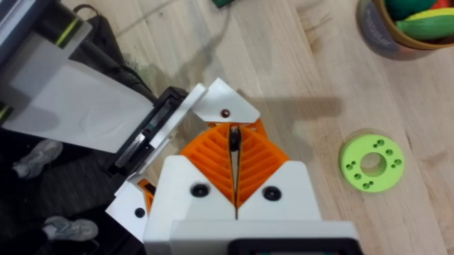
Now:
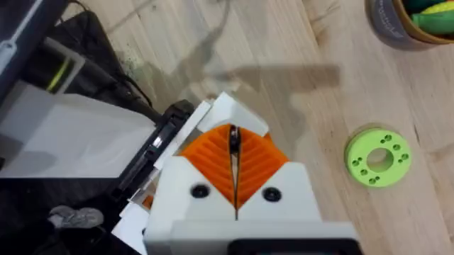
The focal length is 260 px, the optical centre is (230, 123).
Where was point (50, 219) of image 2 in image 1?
[44, 229]
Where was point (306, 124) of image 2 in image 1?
[301, 127]
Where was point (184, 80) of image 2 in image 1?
[185, 81]
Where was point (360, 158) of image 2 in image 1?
[353, 162]
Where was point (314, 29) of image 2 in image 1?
[309, 38]
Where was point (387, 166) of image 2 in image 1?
[381, 171]
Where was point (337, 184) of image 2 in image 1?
[331, 189]
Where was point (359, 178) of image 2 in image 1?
[353, 182]
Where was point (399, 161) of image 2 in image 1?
[392, 167]
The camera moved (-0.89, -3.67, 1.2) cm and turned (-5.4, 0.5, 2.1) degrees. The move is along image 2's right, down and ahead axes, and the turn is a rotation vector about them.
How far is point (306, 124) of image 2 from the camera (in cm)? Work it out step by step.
Match in image 1: (301, 127)
Lens distortion: small
With the camera's turn undone = (301, 127) rotated by (5.4, -0.5, -2.1) degrees = (298, 100)
Shift in y = 100 − 124 = -24 px
Pixels from centre = 100 − 123 = -23 px
Depth = (focal length × move down − pixels from centre × move ahead) ÷ shift = (260 × (-3.67) − (-23) × 1.2) ÷ (-24) = (-954.2 − (-27.6)) ÷ (-24) = -926.6 ÷ (-24) = 38.6 cm
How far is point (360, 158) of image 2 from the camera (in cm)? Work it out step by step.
Match in image 1: (353, 162)
Lens distortion: small
With the camera's turn undone = (353, 162) rotated by (5.4, -0.5, -2.1) degrees = (350, 133)
Shift in y = 133 − 158 = -25 px
Pixels from centre = 133 − 123 = 10 px
Depth = (focal length × move down − pixels from centre × move ahead) ÷ shift = (260 × (-3.67) − 10 × 1.2) ÷ (-25) = (-954.2 − 12) ÷ (-25) = -966.2 ÷ (-25) = 38.6 cm
